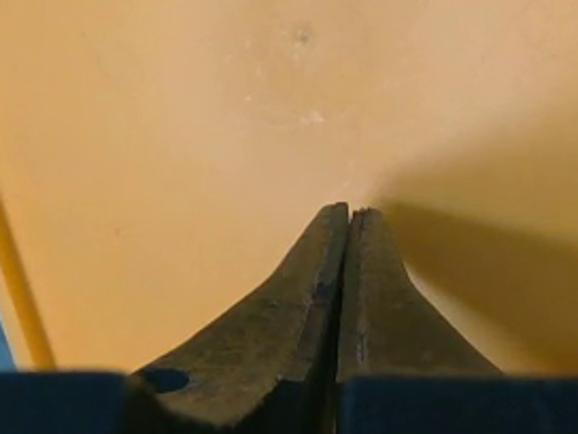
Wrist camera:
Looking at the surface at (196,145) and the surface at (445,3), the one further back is the surface at (196,145).
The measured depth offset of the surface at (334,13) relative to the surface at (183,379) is 2.6 inches.
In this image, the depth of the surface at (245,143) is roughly 6.5 inches.
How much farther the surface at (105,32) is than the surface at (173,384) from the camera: 4.0 inches.
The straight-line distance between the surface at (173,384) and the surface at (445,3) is 3.2 inches.
